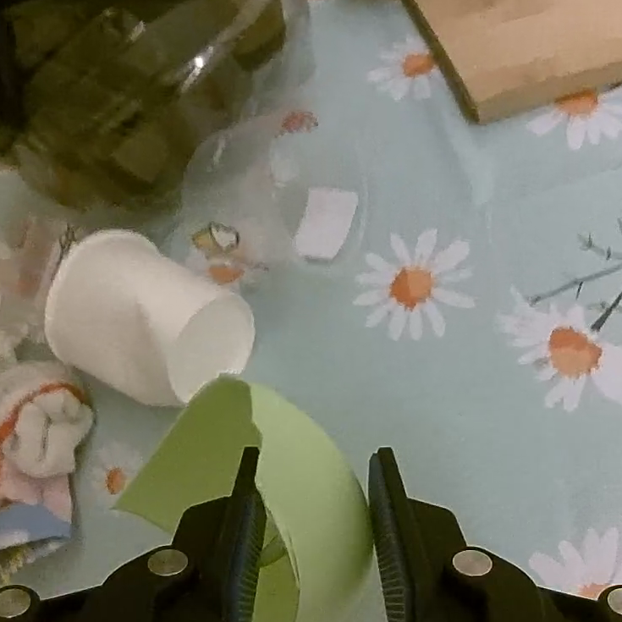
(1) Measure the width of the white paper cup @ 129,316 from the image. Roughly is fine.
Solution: Around 6 cm, I'd say.
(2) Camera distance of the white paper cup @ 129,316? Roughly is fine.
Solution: It's roughly 21 cm from the lens.
